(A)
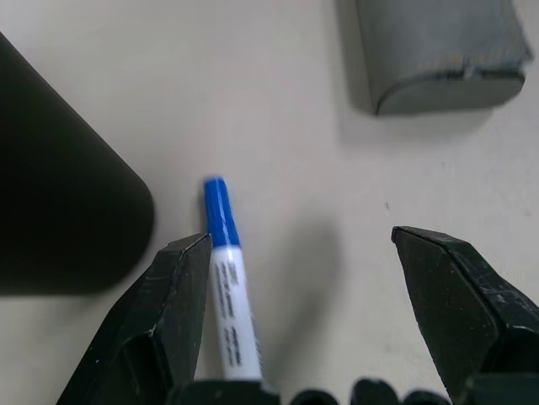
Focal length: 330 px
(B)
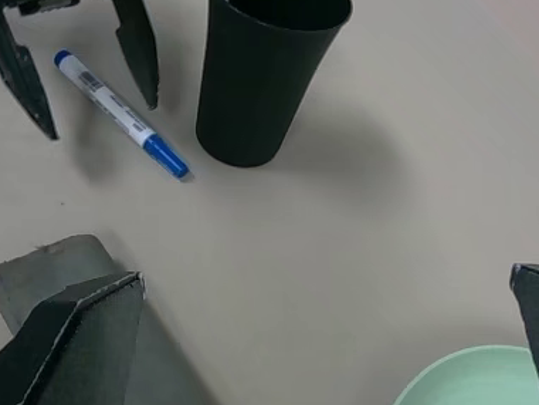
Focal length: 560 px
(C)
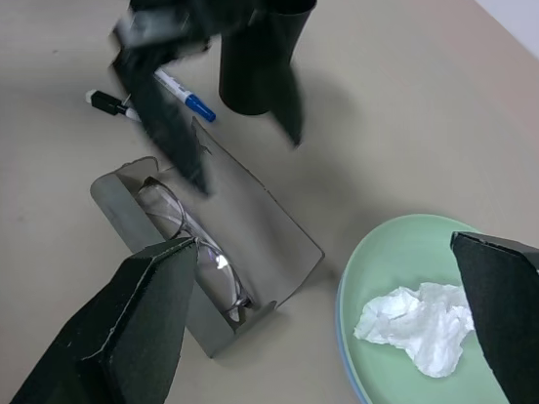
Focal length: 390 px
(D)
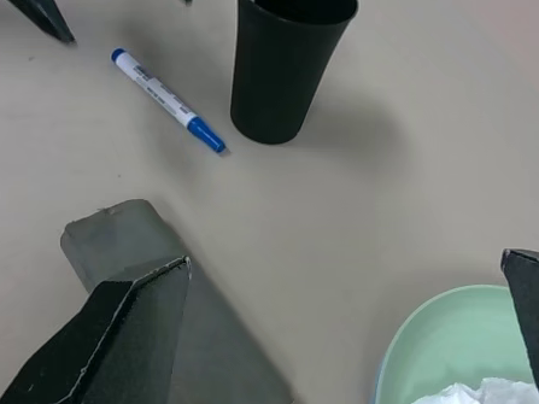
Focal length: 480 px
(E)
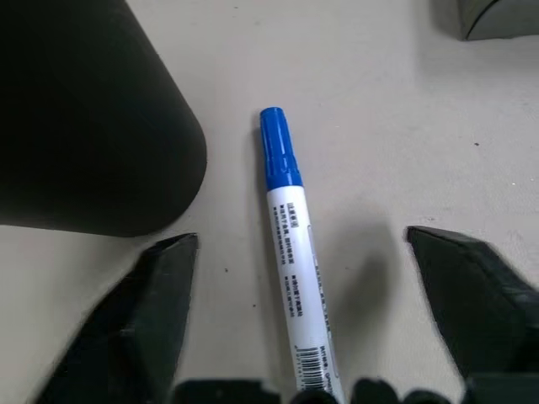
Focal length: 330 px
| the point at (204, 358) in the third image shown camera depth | 9.5in |
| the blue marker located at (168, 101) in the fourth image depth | 14.1in |
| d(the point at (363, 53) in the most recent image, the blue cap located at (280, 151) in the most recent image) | 2.2in |
